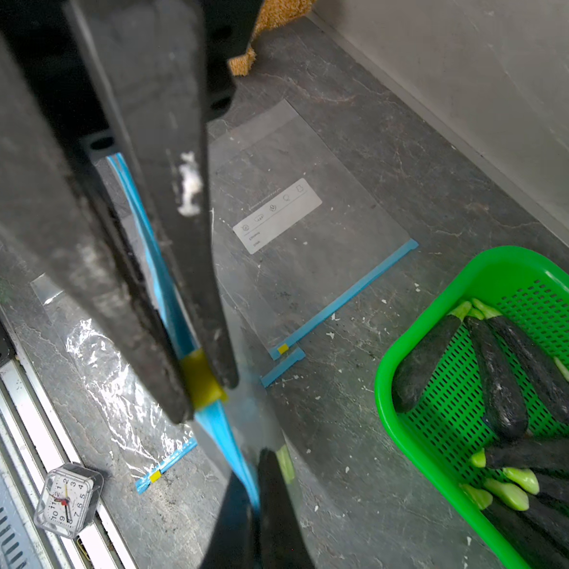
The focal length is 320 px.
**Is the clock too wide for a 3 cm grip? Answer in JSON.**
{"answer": true}

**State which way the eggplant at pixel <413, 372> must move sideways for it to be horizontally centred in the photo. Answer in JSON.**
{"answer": "left"}

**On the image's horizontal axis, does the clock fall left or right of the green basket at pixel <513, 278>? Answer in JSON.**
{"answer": "left"}

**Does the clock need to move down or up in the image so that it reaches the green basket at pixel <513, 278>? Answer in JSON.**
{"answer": "up"}

